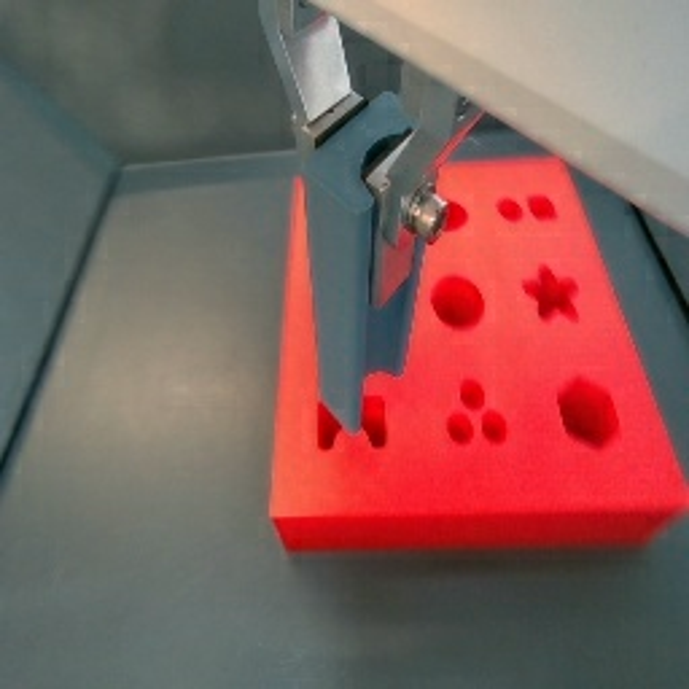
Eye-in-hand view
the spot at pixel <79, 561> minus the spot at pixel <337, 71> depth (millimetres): 157
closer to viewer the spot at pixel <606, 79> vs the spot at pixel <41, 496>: spot at pixel <606, 79>
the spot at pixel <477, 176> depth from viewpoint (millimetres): 352
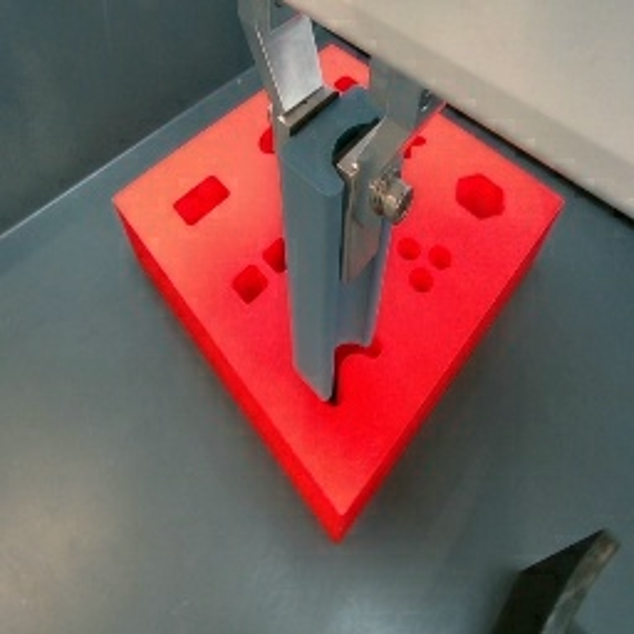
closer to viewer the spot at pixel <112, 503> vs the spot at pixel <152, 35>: spot at pixel <112, 503>
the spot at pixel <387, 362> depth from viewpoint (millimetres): 213
